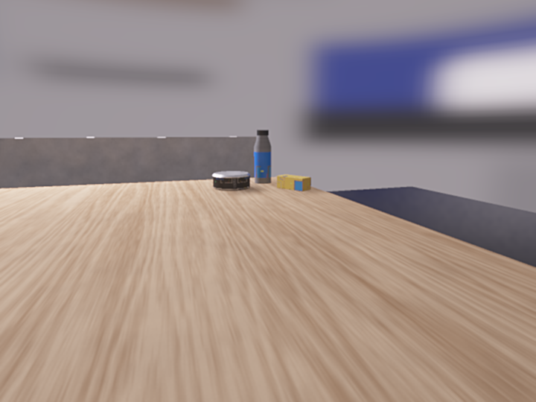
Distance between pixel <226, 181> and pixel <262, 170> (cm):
13.0 centimetres
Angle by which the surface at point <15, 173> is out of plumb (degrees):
0°
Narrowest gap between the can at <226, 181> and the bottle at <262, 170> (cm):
4.6 centimetres
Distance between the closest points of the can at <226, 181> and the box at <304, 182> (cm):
6.2 centimetres
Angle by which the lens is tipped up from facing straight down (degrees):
78°
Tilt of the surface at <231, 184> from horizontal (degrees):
90°
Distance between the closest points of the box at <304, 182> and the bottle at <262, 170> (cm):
5.9 centimetres
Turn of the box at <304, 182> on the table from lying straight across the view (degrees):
44°
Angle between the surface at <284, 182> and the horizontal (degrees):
90°
